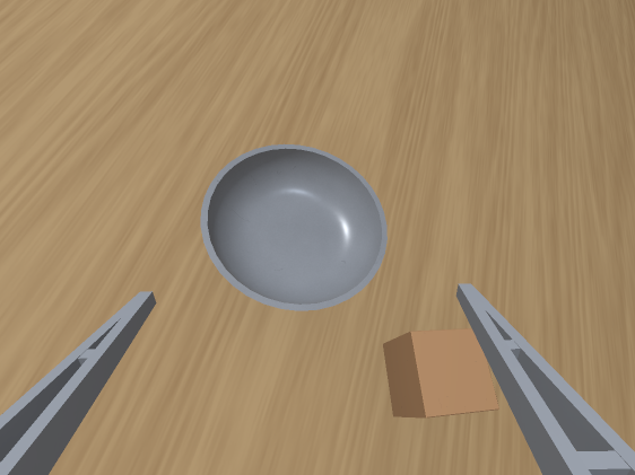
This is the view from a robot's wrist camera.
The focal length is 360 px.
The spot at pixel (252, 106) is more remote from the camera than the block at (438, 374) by 8.6 centimetres.
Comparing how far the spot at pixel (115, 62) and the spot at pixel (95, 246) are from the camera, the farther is the spot at pixel (115, 62).
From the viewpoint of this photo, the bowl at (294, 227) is 19.4 centimetres away.
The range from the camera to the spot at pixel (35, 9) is 22.8 centimetres.
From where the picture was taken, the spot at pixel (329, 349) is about 17.3 centimetres away.
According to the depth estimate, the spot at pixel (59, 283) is 16.2 centimetres from the camera.
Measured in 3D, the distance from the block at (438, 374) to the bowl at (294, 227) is 10.1 centimetres.
